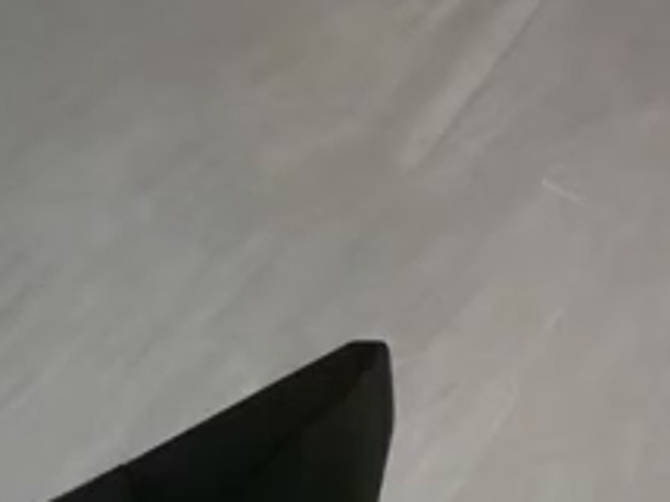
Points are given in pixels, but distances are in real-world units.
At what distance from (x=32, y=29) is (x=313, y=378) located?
181mm

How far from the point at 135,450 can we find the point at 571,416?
0.272 ft

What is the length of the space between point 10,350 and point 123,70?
0.229ft

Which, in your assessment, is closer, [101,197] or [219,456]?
[219,456]

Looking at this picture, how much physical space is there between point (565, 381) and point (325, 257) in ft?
0.188

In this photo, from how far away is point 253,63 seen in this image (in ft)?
0.814

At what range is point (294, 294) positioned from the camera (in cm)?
21.8

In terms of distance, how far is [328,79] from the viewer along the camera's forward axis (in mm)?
246

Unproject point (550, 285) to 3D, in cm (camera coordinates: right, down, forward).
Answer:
(4.7, 0.8, 21.7)

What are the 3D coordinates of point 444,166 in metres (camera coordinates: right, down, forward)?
(0.025, -0.019, 0.233)

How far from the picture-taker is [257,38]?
252 millimetres

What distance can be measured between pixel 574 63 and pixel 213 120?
8.7 cm

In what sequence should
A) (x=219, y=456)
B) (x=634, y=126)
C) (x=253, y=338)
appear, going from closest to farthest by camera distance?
(x=219, y=456), (x=253, y=338), (x=634, y=126)

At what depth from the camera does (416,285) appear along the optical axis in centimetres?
21.8

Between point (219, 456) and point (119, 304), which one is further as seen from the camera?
point (119, 304)

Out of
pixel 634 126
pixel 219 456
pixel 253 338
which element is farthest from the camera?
pixel 634 126

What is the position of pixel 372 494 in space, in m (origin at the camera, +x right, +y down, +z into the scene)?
(0.004, 0.024, 0.102)

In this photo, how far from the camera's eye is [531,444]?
20.0 centimetres

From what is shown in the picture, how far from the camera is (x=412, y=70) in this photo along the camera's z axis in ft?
0.810

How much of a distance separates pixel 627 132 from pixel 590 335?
5.6 centimetres

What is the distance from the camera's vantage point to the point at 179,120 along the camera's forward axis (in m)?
0.240

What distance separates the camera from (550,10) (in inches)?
10.06

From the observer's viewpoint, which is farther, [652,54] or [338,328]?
[652,54]
